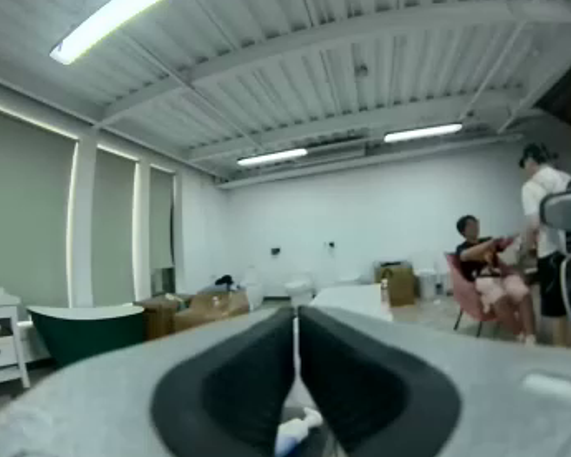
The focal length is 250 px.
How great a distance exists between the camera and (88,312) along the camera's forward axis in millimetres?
2084

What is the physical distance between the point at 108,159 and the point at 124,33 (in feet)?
6.628

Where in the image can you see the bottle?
(298, 431)

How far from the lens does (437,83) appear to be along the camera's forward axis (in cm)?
246.9

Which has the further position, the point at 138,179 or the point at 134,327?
the point at 138,179

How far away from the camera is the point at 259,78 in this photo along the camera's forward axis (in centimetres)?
225.7

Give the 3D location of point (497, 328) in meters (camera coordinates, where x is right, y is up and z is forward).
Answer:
(2.104, -1.095, 2.055)

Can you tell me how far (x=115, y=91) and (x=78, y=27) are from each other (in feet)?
4.127

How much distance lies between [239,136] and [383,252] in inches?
123.47

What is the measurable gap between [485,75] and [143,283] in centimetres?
522.9

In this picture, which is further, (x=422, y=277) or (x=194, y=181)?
(x=194, y=181)

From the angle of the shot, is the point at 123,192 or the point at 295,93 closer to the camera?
the point at 295,93

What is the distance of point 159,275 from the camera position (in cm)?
365.6

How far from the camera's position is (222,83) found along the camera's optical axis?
7.472 ft

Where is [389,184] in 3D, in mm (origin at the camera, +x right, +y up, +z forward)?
(1902, 762, 4303)

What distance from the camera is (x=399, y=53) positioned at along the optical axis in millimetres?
1951

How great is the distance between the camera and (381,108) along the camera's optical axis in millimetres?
2956

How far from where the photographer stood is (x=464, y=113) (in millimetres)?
2813
